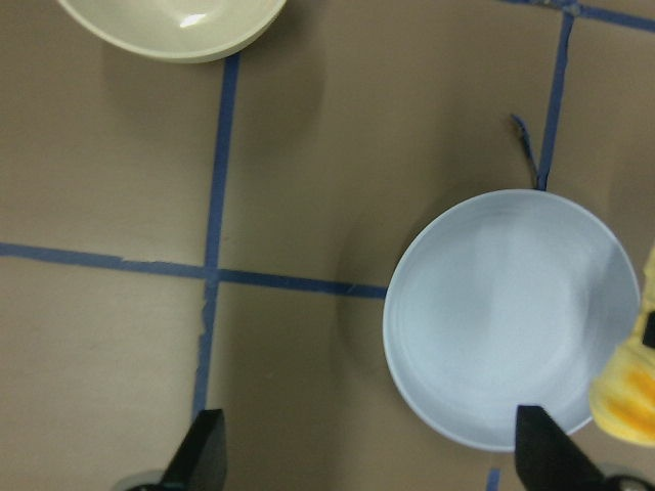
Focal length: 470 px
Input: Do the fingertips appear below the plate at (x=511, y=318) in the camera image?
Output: Yes.
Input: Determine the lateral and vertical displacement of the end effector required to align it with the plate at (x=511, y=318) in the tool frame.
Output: It's 0.128 metres right and 0.023 metres down in the gripper's frame.
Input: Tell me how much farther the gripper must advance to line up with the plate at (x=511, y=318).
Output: 0.213 metres.
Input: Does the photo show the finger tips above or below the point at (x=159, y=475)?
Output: In the photo, the finger tips are above the point at (x=159, y=475).
